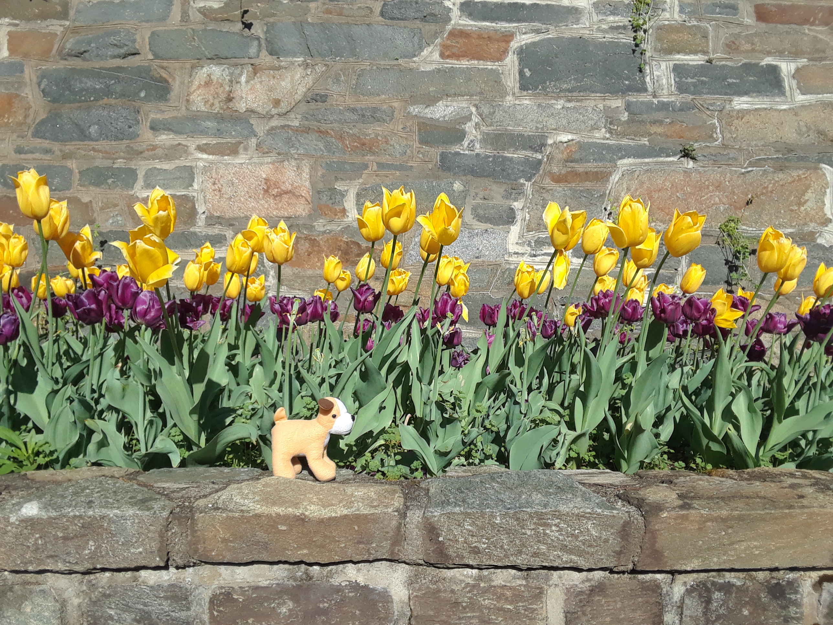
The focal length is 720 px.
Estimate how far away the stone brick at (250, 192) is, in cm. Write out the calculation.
Edge pixels: (202, 191), (310, 186)
Physical span ~ 35.1 cm
Span in the image = sqrt((310 - 202)**2 + (191 - 186)**2) = 108 px
Depth = focal length * physical span / span in the image = 720 * 35.1 / 108 = 234.0 cm
